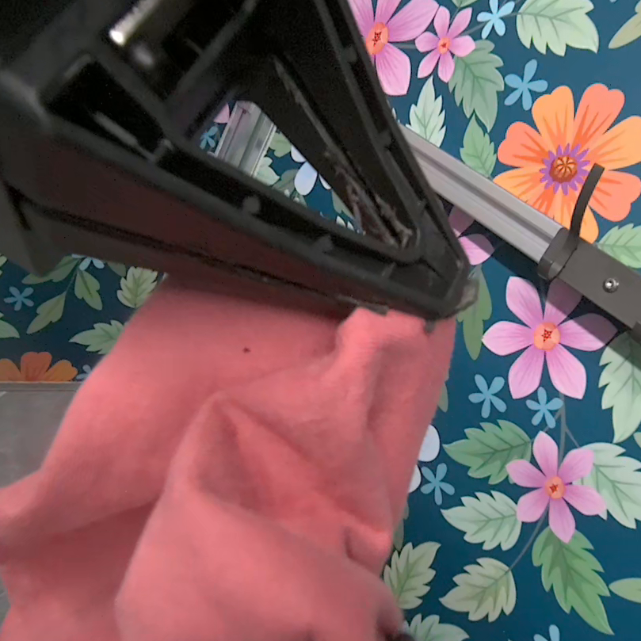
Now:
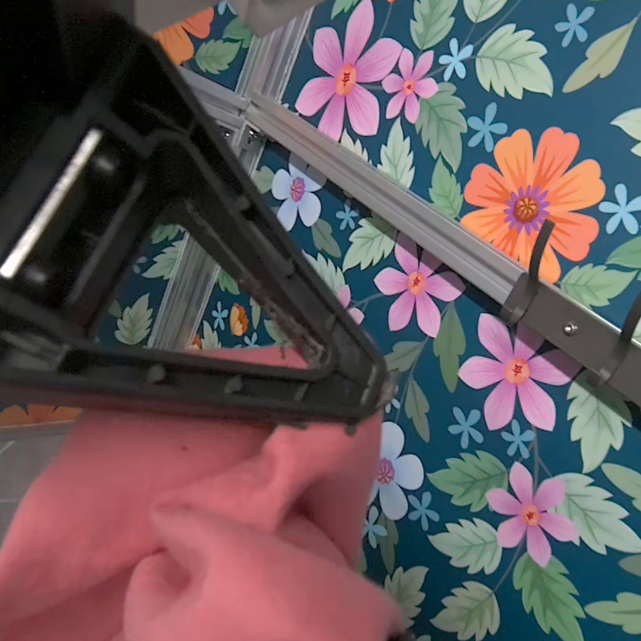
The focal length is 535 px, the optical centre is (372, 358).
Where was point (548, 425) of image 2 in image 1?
[578, 392]
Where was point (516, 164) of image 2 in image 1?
[556, 122]
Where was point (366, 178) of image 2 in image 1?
hidden
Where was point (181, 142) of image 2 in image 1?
moved
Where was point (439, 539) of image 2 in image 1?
[453, 514]
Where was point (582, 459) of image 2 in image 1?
[613, 428]
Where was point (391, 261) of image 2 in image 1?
hidden
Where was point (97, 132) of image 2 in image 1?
moved
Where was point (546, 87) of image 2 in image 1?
[591, 43]
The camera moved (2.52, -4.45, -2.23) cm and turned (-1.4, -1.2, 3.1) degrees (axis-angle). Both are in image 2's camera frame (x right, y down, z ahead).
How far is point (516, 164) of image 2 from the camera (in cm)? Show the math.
Same point in image 1: (556, 122)
Lens distortion: small, but non-square pixels can throw off triangulation
Depth: about 43.5 cm
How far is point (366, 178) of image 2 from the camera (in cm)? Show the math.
Same point in image 1: hidden, so can't triangulate
Depth: about 49.4 cm
